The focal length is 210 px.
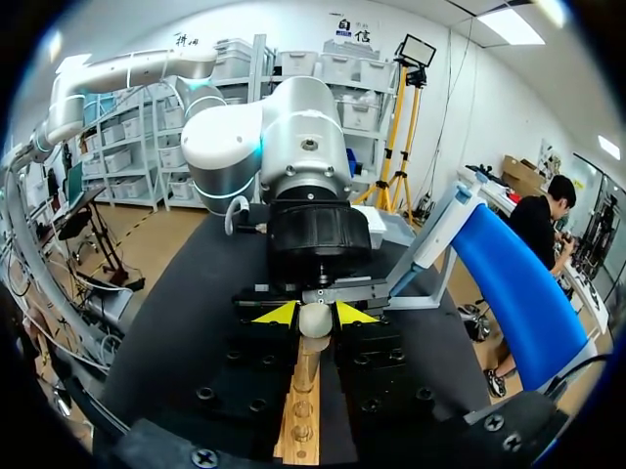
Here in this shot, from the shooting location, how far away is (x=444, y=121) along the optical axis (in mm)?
1872

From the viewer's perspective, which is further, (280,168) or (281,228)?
(280,168)

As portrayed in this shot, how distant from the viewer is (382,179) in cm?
168.7

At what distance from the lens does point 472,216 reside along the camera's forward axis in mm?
201

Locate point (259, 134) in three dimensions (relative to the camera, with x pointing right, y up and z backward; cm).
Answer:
(-6.8, 11.1, -21.9)

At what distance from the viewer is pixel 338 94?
167.4 cm

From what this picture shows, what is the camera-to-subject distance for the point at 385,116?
176.4cm

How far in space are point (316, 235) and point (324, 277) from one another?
33 millimetres

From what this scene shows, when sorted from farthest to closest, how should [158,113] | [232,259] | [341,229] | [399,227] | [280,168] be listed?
[158,113]
[399,227]
[232,259]
[280,168]
[341,229]

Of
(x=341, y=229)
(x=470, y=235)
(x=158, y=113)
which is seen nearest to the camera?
(x=341, y=229)

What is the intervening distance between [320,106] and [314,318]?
0.715 ft

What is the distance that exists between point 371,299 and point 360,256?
6.6 cm

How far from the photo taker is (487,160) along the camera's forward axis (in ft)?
6.73

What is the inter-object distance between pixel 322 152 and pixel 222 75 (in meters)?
1.89

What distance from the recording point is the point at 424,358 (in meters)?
0.28

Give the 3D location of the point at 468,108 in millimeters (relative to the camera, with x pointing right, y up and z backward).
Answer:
(1896, 1504, -1736)

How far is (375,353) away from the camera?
0.07 m

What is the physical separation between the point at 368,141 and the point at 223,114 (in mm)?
2156

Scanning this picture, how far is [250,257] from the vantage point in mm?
476

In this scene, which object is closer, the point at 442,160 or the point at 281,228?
the point at 281,228

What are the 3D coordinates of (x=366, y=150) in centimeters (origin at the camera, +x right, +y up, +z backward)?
(54.7, 86.4, -213.8)

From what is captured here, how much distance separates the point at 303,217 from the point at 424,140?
8.276ft

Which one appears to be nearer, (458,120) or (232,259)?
(232,259)
